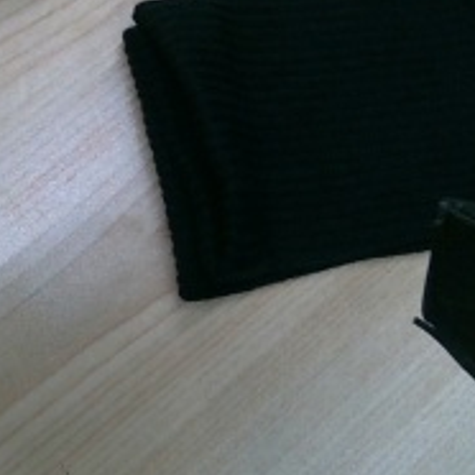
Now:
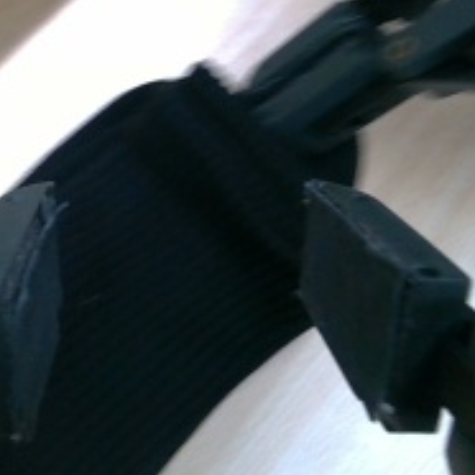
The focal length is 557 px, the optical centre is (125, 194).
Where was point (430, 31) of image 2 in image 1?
out of view
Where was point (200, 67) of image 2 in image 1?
out of view
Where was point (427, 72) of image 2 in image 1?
out of view
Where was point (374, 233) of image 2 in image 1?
on the gripper
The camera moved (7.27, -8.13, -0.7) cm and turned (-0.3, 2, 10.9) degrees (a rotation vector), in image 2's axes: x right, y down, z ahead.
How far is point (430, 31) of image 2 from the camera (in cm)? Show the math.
In image 1: out of view, so can't triangulate
Depth by eye ~ 11.9 cm
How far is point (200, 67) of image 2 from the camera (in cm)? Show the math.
In image 1: out of view, so can't triangulate
Depth by eye ~ 15.9 cm
